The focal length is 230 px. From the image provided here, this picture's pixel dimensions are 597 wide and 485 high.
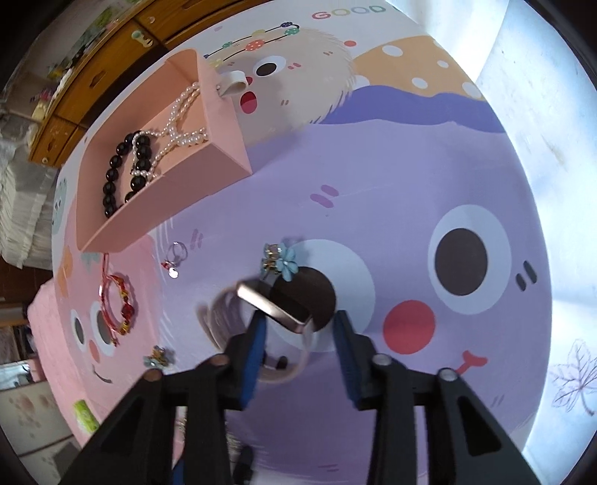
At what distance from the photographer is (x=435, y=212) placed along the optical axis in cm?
11.7

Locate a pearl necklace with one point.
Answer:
[179,123]

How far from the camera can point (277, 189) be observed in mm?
139

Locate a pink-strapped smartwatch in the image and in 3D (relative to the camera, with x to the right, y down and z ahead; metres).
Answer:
(276, 307), at (-0.012, 0.026, 0.116)

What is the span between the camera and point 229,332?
0.470 ft

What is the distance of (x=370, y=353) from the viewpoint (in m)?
0.08

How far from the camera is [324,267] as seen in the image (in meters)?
0.13

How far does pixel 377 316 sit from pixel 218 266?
0.346 ft

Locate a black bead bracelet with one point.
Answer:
(123, 175)

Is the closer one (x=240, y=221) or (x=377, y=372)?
(x=377, y=372)

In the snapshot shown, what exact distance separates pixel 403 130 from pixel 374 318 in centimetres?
11.9

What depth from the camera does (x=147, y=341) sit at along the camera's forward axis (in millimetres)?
166

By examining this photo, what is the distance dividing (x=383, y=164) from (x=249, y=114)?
0.10m

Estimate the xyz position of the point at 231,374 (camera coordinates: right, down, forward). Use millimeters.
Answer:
(-24, 42, 72)

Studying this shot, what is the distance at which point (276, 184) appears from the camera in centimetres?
13.9

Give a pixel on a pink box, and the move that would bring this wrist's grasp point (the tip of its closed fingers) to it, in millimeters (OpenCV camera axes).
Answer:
(209, 149), offset (-46, -90, -30)

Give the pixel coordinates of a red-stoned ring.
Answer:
(175, 257)

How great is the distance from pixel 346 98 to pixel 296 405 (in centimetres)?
21.5

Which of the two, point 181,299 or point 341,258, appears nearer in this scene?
point 341,258

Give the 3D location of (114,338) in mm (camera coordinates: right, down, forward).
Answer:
(-206, 91, 181)

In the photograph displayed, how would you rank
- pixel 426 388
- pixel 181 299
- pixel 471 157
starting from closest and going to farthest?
pixel 426 388, pixel 471 157, pixel 181 299

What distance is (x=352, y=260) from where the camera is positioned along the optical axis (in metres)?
0.13
